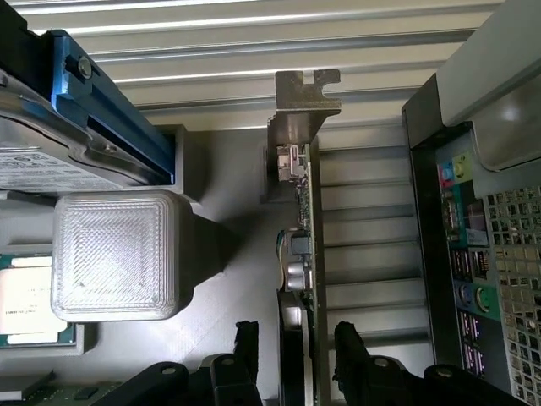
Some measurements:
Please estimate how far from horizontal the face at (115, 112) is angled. About 89°
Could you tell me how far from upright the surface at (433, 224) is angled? About 83°
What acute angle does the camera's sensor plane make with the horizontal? About 9°
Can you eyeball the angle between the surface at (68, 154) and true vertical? About 2°
